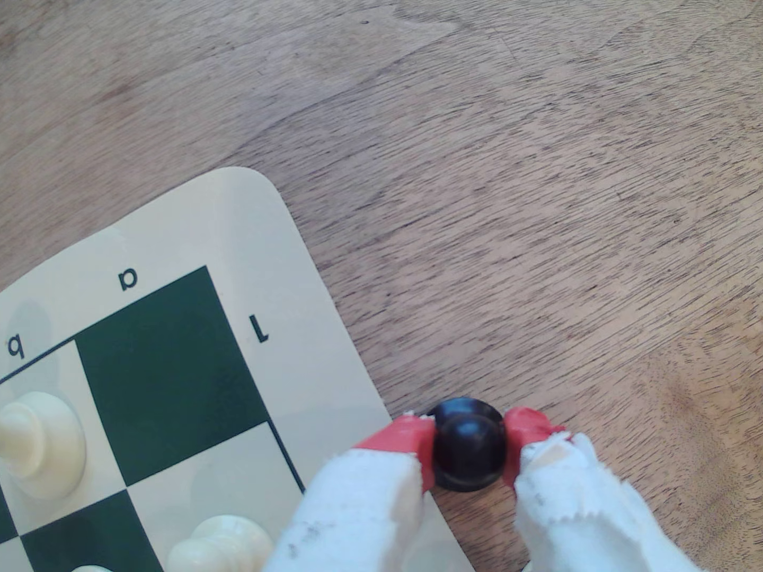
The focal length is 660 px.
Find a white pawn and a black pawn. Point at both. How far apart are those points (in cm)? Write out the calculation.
White pawn: at (30, 434), depth ≈ 10.5 cm
Black pawn: at (468, 455), depth ≈ 11.1 cm
Difference across the image ≈ 8.9 cm
Depth difference = 11.1 - 10.5 = 0.6 cm
Total distance = √(difference across the image² + depth difference²) = √(8.9² + 0.6²) = 8.9 cm
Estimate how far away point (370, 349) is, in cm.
13.5
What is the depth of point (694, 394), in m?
0.14
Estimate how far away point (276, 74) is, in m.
0.15
